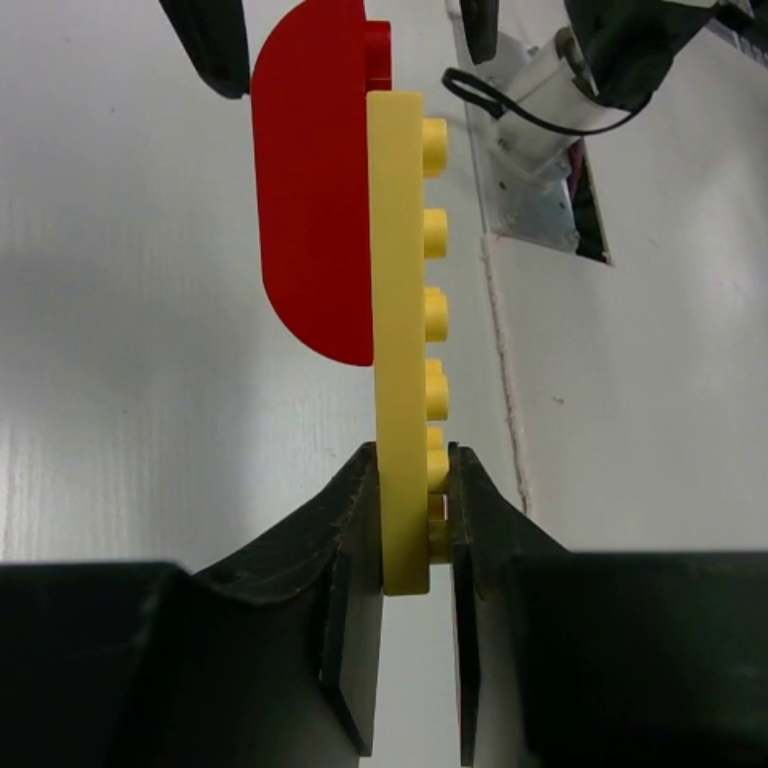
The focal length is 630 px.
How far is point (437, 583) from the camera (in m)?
0.332
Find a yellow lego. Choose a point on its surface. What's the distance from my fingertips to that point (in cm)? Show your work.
Where the fingertips would meet: at (417, 462), depth ≈ 14.9 cm
Yellow lego: at (405, 140), depth ≈ 10.9 cm
Ahead = object depth − fingertip depth = 10.9 − 14.9 = -4.0 cm
Right of the fingertips ≈ 0.0 cm
Down from the fingertips ≈ -6.1 cm
Distance = √(ahead² + right² + down²) = √((-4.0)² + 0.0² + (-6.1)²) = 7.3 cm
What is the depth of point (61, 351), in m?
0.267
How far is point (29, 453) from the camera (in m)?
0.249
